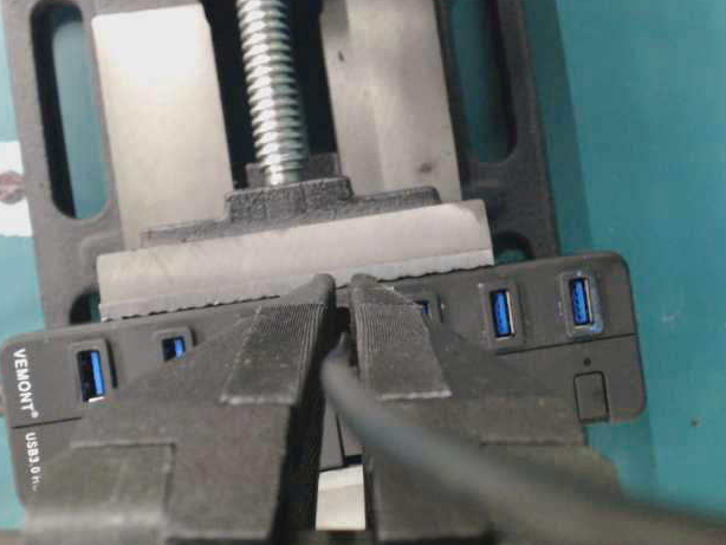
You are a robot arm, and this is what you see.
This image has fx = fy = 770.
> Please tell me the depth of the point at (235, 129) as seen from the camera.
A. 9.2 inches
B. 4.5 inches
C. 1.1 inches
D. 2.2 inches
A. 9.2 inches
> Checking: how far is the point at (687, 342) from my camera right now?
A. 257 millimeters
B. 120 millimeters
A. 257 millimeters
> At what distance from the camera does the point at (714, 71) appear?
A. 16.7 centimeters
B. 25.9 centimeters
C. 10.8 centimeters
B. 25.9 centimeters
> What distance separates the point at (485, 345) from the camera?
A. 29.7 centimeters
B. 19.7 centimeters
B. 19.7 centimeters
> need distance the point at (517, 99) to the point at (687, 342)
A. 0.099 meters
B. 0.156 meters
A. 0.099 meters
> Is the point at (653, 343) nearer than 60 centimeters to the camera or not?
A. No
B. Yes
B. Yes
